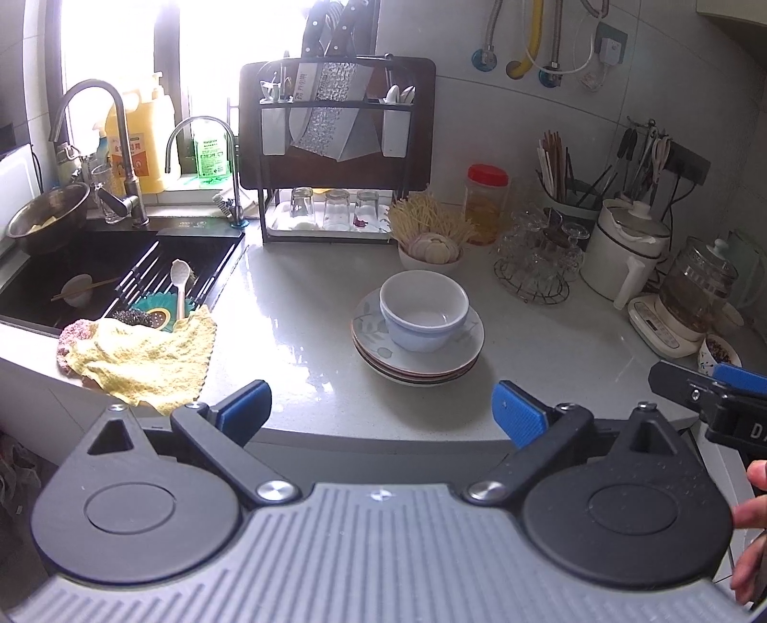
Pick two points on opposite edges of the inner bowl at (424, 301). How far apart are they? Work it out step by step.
Real span ≈ 12.3 cm
Edges: (380, 301), (468, 301)
Span in pixels = 468 - 380 = 88 px
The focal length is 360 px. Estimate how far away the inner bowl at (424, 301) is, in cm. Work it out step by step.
Distance = focal length × real span / span in pixels = 360 × 12.3 / 88 = 50.3 cm
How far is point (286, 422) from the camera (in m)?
0.42
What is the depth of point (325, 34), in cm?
49.1
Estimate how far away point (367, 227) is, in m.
0.77
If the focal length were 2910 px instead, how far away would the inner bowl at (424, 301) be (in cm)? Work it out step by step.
Distance = focal length × real span / span in pixels = 2910 × 12.3 / 88 = 406.7 cm
